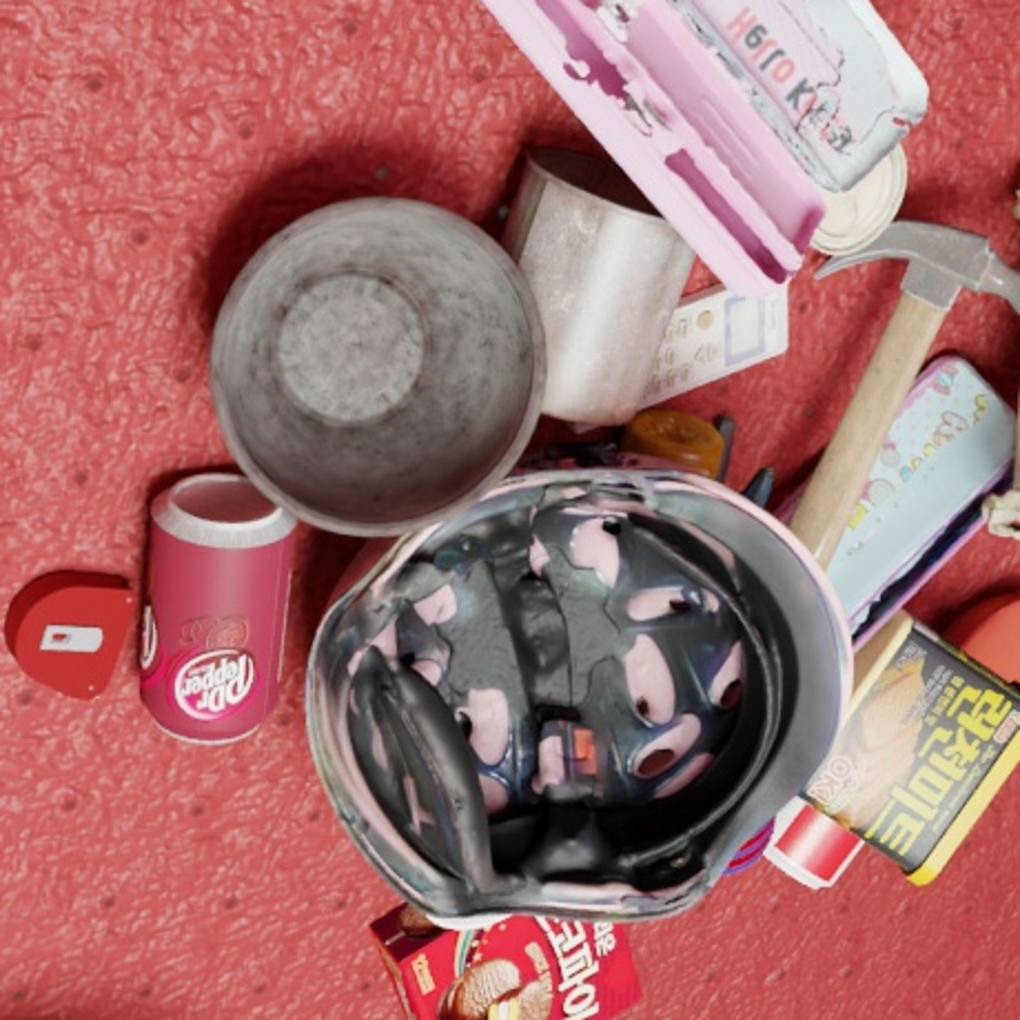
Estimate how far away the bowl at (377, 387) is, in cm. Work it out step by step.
Opposite edges: (377, 196), (377, 538)
Actual size: about 14.9 cm
Apparent size = 538 - 196 = 342 px
Focal length: about 2030 px
Depth = focal length * actual size / apparent size = 2030 * 14.9 / 342 = 88.4 cm
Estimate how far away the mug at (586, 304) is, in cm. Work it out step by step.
Opposite edges: (597, 156), (597, 427)
Actual size: about 12.8 cm
Apparent size = 427 - 156 = 271 px
Depth = focal length * actual size / apparent size = 2030 * 12.8 / 271 = 95.9 cm
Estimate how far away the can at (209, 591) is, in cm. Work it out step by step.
Opposite edges: (227, 471), (205, 744)
Actual size: about 12.4 cm
Apparent size = sqrt((227 - 205)^2 + (744 - 471)^2) = 274 px
Depth = focal length * actual size / apparent size = 2030 * 12.4 / 274 = 91.9 cm
